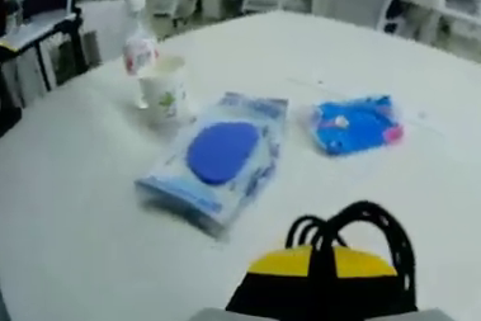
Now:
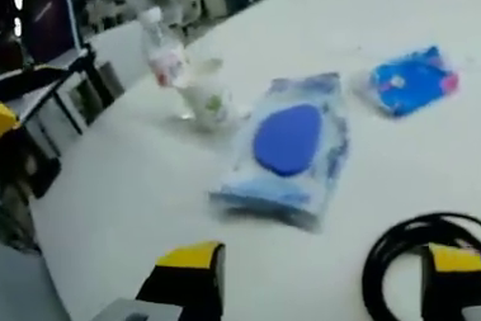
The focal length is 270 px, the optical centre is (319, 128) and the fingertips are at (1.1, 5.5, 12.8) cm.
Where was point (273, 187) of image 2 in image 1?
[193, 189]
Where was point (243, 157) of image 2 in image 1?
[176, 156]
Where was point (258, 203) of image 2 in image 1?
[174, 200]
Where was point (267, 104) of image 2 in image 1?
[214, 113]
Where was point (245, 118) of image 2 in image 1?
[191, 121]
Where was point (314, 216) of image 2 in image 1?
[221, 225]
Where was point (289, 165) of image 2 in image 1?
[214, 174]
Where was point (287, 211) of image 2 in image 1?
[197, 214]
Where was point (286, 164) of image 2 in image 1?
[211, 172]
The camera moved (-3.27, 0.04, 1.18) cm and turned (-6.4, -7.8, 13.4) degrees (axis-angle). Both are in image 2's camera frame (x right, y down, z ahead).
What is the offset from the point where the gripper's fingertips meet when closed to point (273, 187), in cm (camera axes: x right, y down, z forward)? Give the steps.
Match in image 1: (193, 189)
Lens distortion: too large to triangulate
Depth by eye ≈ 24.9 cm
Right of the camera ≈ -4.4 cm
Down from the camera ≈ 5.5 cm
Offset = (right, down, depth) - fingertips = (-4.4, 5.5, 24.9) - (1.1, 5.5, 12.8) = (-5.5, 0.0, 12.1) cm
Would the fingertips close on that exact spot? no
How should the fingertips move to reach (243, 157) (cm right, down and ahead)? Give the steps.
Match in image 1: (176, 156)
Lens distortion: too large to triangulate
Depth by eye ≈ 28.8 cm
Right of the camera ≈ -8.5 cm
Down from the camera ≈ 3.2 cm
Offset = (right, down, depth) - fingertips = (-8.5, 3.2, 28.8) - (1.1, 5.5, 12.8) = (-9.6, -2.3, 16.0) cm
Would the fingertips close on that exact spot? no
